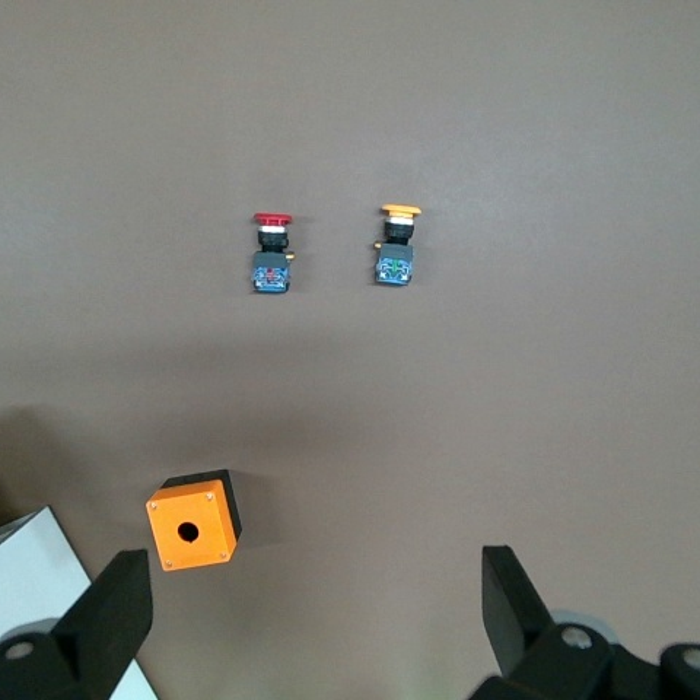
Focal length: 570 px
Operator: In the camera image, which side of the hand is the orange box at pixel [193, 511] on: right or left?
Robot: left
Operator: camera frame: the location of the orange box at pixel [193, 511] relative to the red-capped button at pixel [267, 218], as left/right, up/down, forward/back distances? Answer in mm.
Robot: 77 millimeters to the left, then 291 millimeters down, then 15 millimeters forward
